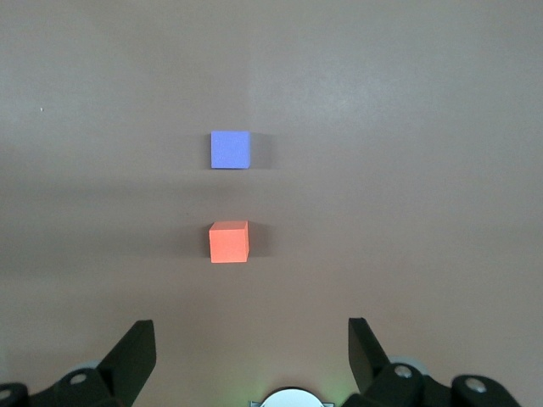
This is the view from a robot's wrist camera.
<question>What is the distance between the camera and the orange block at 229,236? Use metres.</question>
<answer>0.566 metres.</answer>
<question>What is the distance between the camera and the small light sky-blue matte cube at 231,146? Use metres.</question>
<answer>0.531 metres.</answer>
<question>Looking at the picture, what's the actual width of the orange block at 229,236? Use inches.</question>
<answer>2.6 inches.</answer>
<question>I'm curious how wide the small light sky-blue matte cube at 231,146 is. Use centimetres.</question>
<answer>6.2 centimetres.</answer>
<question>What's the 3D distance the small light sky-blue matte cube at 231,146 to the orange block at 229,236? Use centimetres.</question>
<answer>15.4 centimetres.</answer>
